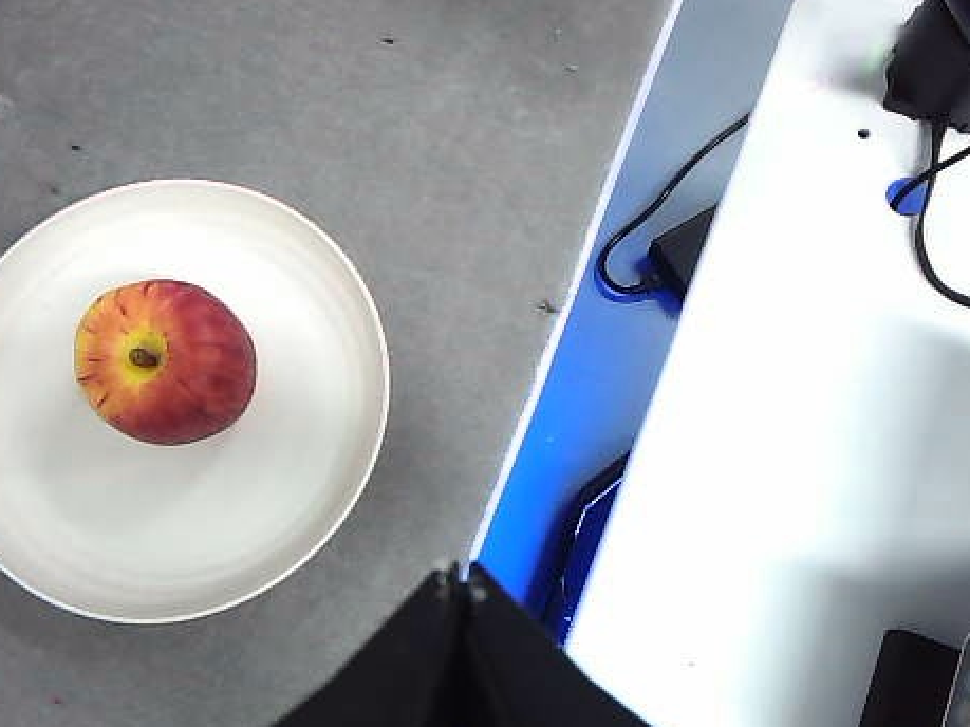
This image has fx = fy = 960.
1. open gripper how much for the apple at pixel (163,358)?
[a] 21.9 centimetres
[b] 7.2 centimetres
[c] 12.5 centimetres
b
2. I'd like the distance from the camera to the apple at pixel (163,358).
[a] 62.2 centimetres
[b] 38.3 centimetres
b
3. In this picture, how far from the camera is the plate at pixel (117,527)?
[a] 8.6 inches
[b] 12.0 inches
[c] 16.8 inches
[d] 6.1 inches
c
